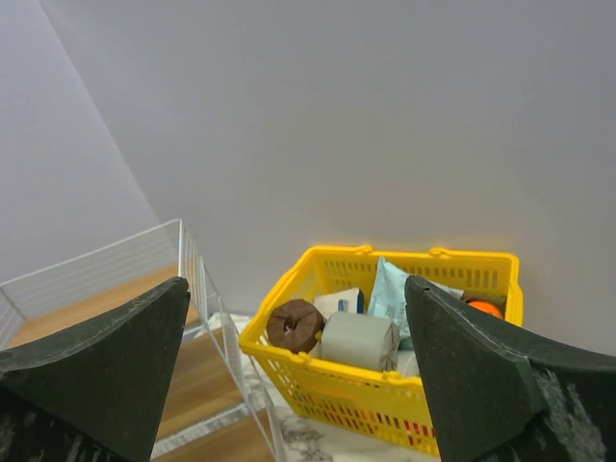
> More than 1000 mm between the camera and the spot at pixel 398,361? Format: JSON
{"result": false}
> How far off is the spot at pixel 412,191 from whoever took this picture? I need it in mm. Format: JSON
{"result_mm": 719}
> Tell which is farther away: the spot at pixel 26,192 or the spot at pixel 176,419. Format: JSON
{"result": "spot at pixel 26,192"}
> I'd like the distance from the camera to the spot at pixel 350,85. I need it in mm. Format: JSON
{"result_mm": 658}
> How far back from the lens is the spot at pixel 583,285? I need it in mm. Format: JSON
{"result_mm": 674}
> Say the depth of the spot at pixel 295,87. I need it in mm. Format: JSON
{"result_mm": 703}
